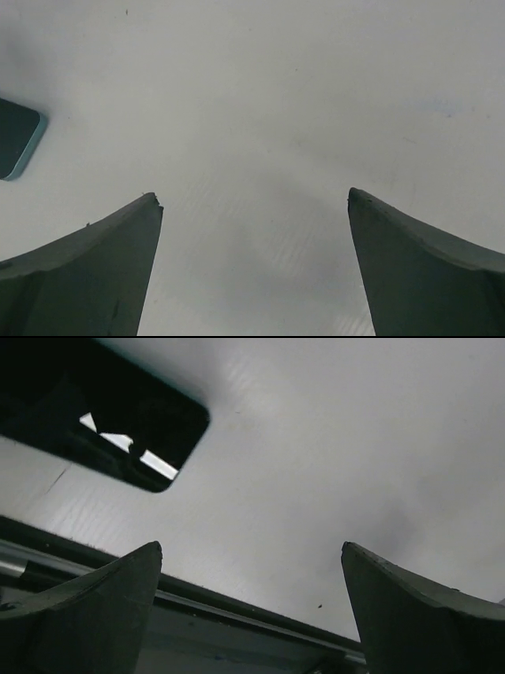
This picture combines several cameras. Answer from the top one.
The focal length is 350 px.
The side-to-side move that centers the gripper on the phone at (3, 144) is 24 cm left.
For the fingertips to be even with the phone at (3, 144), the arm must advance 13 cm.
